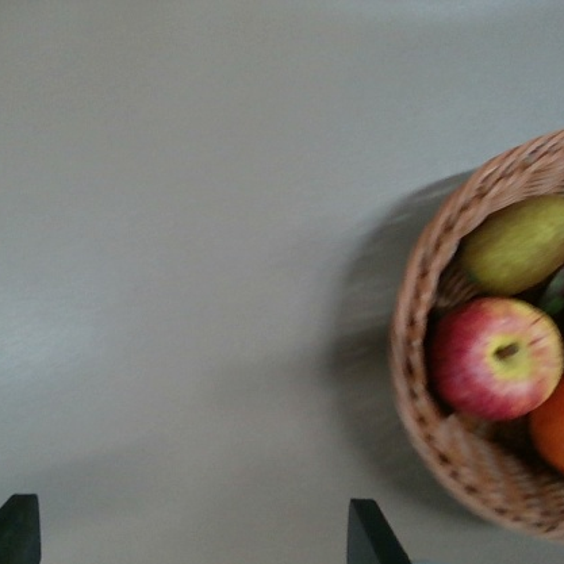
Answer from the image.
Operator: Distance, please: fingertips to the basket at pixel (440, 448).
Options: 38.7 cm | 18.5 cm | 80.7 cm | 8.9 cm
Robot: 18.5 cm
